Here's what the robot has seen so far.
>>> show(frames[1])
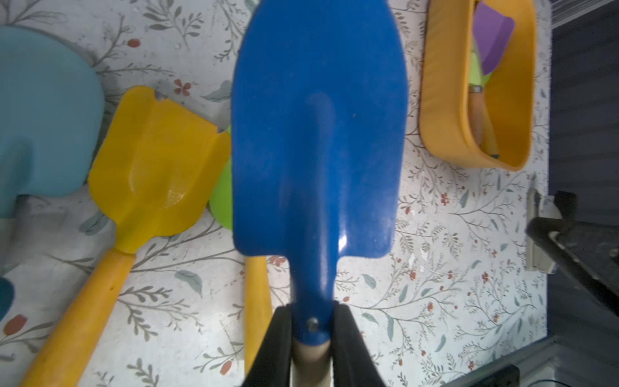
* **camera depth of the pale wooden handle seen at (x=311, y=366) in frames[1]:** 7.6 cm
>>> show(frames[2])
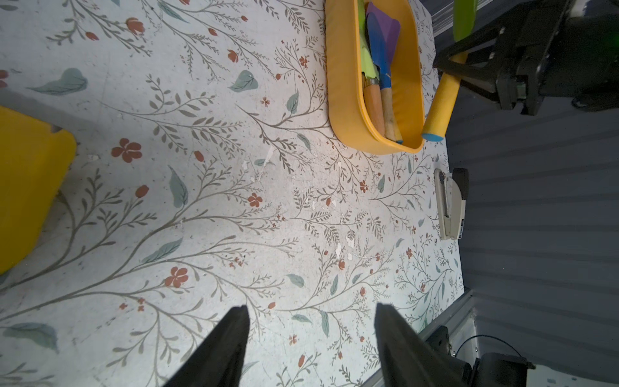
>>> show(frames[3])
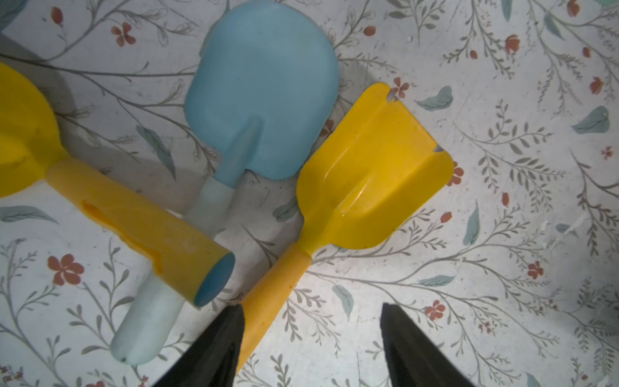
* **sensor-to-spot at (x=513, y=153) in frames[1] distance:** 29.8 cm
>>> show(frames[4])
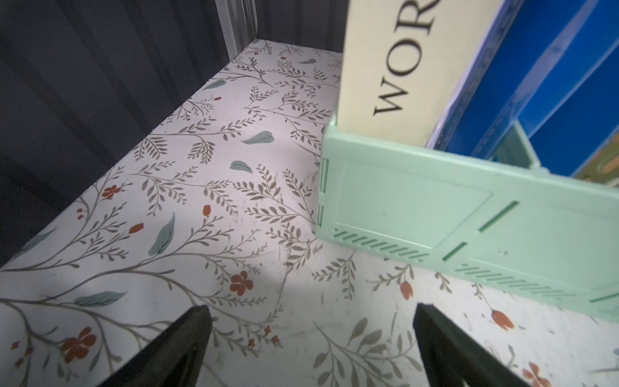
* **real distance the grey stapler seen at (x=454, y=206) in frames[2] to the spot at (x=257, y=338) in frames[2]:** 45.9 cm
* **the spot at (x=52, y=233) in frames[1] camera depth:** 13.5 cm
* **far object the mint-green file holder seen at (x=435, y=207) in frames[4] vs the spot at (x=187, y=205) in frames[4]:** The spot at (x=187, y=205) in frames[4]
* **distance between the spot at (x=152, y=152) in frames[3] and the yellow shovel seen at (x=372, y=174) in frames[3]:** 13.3 cm
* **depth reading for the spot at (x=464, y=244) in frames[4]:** 10.8 cm
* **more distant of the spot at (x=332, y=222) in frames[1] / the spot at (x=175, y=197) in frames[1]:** The spot at (x=175, y=197) in frames[1]
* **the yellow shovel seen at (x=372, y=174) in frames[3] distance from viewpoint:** 13.8 cm
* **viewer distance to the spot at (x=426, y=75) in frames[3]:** 14.3 cm
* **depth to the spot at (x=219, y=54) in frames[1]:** 17.9 cm
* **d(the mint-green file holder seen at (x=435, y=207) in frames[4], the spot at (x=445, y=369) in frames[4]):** 5.7 cm
